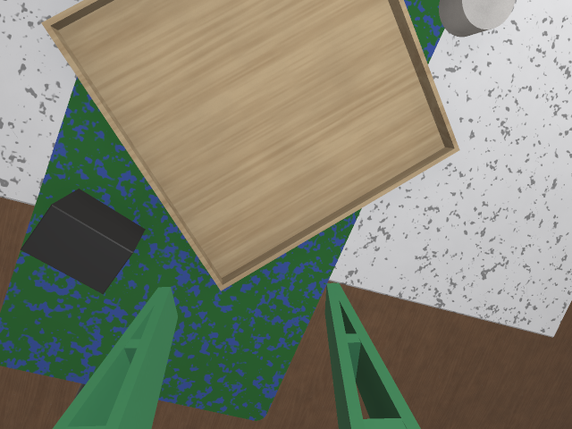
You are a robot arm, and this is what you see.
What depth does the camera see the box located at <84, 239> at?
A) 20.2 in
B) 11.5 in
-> B
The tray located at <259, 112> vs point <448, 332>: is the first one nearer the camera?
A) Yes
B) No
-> A
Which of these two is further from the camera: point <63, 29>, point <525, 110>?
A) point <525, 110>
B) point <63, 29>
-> A
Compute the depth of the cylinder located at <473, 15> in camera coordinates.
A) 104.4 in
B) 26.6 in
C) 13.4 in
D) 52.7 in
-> C
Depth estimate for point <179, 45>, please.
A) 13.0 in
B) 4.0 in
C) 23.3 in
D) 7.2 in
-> A
